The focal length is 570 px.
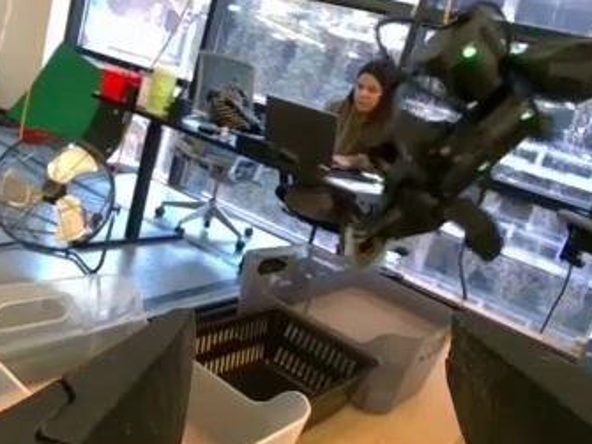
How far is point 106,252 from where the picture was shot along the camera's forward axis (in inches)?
110.69

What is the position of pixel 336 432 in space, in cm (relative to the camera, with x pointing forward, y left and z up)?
(46.3, -3.2, -17.1)

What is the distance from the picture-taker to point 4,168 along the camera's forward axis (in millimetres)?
2523

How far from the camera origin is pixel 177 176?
3.959m

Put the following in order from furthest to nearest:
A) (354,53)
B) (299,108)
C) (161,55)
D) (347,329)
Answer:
(161,55)
(354,53)
(299,108)
(347,329)

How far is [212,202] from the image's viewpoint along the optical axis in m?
3.691

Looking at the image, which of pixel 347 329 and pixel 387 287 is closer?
pixel 347 329

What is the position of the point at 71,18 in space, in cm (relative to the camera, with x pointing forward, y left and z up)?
(437.5, 174.8, 157.8)

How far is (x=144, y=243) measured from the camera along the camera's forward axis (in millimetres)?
3182

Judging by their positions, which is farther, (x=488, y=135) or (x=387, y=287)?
(x=387, y=287)

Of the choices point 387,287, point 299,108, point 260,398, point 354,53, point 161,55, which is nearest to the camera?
point 260,398

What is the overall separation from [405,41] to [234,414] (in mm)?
3376

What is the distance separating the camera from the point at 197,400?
39.0 centimetres

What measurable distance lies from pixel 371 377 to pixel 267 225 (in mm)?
3229

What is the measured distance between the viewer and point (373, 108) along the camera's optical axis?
259.7 cm

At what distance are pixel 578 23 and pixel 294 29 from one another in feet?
5.362

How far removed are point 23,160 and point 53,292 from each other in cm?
250.4

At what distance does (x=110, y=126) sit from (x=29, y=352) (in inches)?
127.11

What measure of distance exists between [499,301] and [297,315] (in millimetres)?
3028

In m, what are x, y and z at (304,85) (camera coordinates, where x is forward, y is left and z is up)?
(3.706, -0.050, 0.871)

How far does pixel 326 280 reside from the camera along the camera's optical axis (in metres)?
0.699

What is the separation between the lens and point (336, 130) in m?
2.327

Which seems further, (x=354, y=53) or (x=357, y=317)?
(x=354, y=53)
